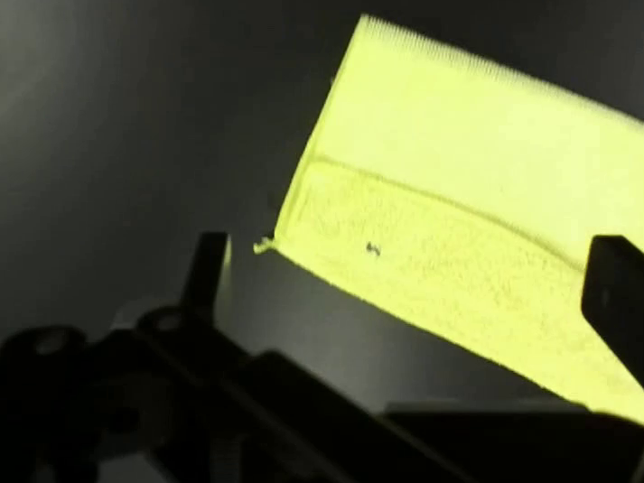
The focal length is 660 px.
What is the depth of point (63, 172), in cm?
38.6
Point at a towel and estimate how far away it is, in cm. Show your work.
Position in the image: (468, 173)
Edges: (519, 373), (634, 119)
Size in the image = √((634 - 519)² + (373 - 119)²) = 279 px
Real size ≈ 14.9 cm
Distance from the camera = focal length · real size / size in the image = 660 · 14.9 / 279 = 35.2 cm
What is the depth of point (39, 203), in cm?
39.5
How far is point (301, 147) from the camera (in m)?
0.36
